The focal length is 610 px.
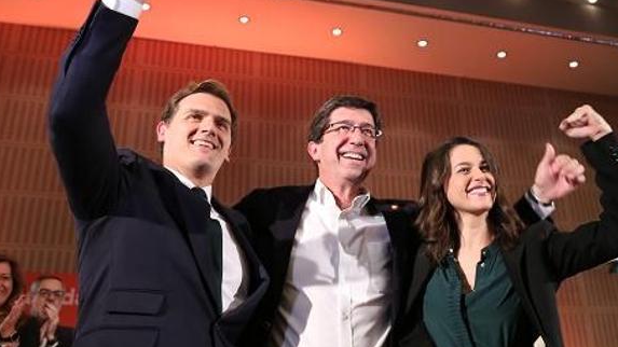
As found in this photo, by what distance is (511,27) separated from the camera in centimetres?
689

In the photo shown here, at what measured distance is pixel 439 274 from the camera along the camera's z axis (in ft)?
7.19

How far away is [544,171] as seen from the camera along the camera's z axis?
89.1 inches

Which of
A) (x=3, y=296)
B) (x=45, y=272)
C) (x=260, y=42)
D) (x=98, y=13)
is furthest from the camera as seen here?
(x=260, y=42)

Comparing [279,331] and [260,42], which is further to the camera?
[260,42]

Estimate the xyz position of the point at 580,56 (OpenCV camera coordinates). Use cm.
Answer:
(341, -147, 746)

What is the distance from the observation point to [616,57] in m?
7.50

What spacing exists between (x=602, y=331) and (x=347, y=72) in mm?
4402

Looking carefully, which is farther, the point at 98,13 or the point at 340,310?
the point at 340,310

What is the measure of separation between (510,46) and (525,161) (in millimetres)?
1540

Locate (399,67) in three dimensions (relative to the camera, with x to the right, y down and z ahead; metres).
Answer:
(1.18, -1.38, 7.86)

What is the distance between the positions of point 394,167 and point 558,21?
258 centimetres

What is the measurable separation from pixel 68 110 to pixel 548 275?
1.55 meters

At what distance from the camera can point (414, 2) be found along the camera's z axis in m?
6.56

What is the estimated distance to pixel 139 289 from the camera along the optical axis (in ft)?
5.34

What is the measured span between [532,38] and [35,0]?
18.1ft

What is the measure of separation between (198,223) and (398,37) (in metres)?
5.77

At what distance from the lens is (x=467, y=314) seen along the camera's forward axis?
6.72 ft

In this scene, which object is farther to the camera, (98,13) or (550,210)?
(550,210)

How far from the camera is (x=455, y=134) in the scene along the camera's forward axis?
300 inches

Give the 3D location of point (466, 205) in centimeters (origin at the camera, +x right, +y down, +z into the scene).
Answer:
(60, 12, 228)

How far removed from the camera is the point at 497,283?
2.06m

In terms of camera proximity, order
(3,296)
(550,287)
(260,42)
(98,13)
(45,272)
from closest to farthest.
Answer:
(98,13) → (550,287) → (3,296) → (45,272) → (260,42)
